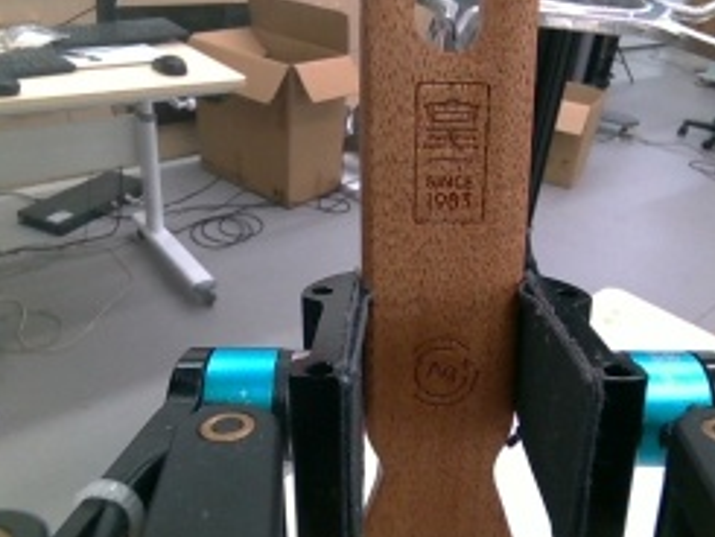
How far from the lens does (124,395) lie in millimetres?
1476

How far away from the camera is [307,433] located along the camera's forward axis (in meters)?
0.07

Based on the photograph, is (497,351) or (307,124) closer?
(497,351)

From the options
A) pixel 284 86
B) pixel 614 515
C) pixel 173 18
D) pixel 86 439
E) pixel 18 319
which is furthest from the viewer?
pixel 173 18

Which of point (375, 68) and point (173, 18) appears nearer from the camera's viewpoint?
point (375, 68)

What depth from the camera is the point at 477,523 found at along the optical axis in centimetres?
9.5

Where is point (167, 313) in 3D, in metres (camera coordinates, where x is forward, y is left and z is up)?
(1.766, 0.523, -0.126)

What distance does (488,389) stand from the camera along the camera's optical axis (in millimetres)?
93

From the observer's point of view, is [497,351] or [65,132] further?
[65,132]

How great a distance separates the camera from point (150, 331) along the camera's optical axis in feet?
5.55

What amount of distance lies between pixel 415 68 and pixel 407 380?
0.146 ft

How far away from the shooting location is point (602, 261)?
229.6 centimetres

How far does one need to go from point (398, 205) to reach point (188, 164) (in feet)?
8.93

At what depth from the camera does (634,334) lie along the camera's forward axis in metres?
0.74

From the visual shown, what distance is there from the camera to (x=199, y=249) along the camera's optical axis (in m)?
2.09

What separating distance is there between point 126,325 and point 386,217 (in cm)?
173.8

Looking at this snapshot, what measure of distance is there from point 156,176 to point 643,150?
2650 millimetres

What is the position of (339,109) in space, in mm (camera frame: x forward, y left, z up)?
(2402, 63, 592)

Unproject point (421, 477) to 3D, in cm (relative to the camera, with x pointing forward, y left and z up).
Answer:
(9.5, -1.0, -3.2)

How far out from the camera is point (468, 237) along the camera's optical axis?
0.09m

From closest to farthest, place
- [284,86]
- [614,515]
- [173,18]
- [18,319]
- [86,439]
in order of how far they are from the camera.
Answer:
1. [614,515]
2. [86,439]
3. [18,319]
4. [284,86]
5. [173,18]

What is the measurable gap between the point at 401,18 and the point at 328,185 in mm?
2481

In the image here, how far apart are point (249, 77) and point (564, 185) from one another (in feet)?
4.93
